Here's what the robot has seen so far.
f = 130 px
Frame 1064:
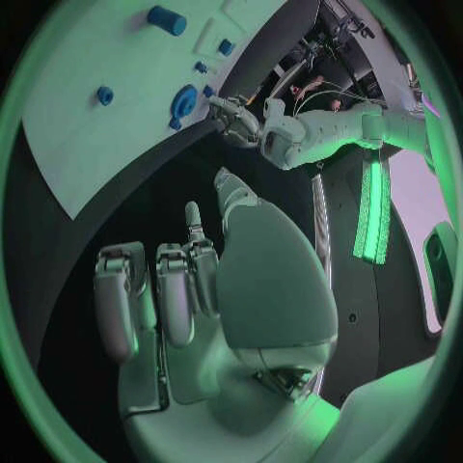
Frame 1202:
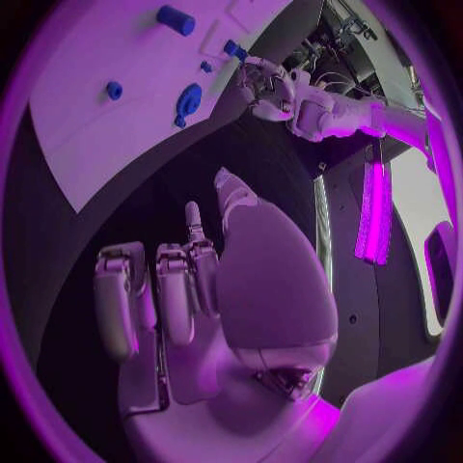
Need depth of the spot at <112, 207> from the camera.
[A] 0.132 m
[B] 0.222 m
[B]
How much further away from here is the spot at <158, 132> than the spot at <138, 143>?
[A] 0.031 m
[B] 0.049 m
[A]
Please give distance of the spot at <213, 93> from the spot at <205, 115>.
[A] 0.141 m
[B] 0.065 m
[B]
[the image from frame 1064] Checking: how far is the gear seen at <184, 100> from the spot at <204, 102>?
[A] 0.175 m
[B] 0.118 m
[B]
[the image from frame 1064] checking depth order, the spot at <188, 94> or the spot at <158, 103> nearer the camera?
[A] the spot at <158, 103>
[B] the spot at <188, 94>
[A]
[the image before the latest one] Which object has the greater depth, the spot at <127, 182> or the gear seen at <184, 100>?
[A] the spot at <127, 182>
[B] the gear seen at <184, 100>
[A]
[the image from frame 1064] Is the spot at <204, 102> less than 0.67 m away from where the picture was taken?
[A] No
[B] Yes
[B]
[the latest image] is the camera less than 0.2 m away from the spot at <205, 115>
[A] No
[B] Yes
[A]
